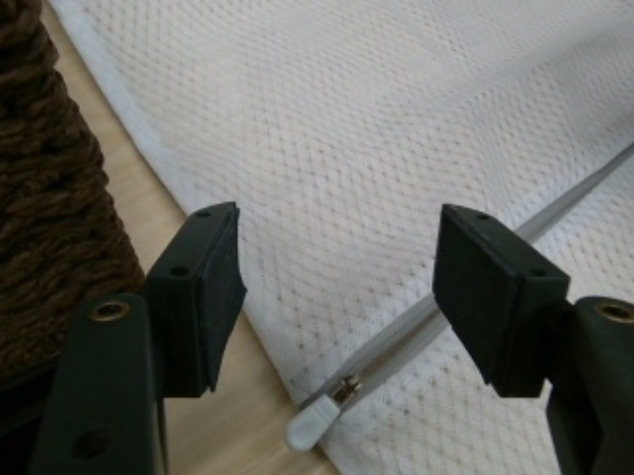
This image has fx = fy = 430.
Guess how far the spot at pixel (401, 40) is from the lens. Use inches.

10.3

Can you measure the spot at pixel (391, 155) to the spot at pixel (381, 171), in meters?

0.012

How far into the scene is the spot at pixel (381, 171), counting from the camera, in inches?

8.2

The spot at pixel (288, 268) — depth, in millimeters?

174

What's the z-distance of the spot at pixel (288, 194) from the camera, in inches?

7.6

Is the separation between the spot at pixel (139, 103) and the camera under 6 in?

no

